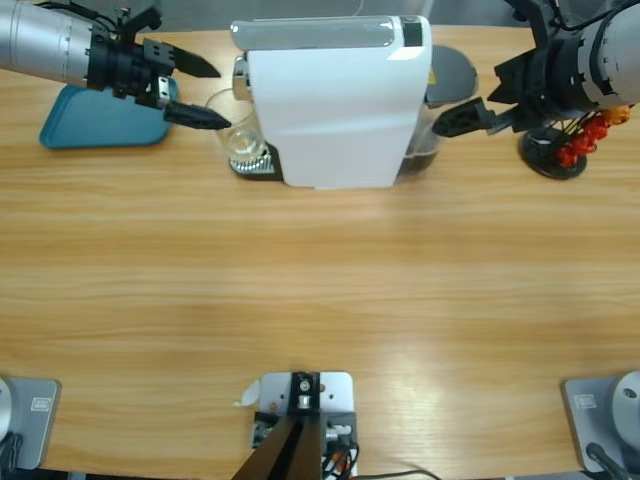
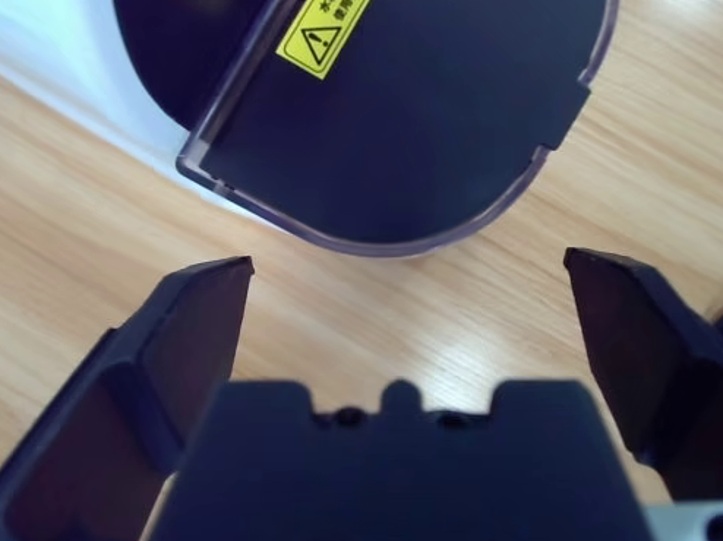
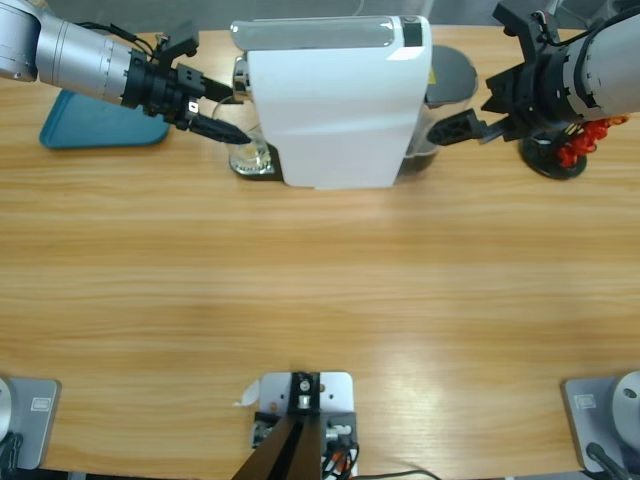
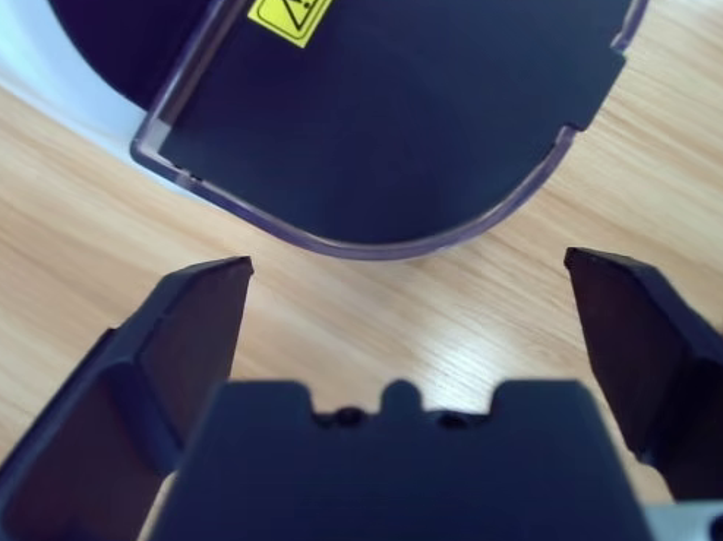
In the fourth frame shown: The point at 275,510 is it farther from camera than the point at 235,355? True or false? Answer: False
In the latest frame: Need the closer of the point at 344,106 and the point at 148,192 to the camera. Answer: point at 344,106
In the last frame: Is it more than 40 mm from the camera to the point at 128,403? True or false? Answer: True
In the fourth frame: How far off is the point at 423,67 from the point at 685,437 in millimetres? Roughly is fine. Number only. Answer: 86
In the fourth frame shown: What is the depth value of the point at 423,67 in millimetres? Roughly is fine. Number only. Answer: 79
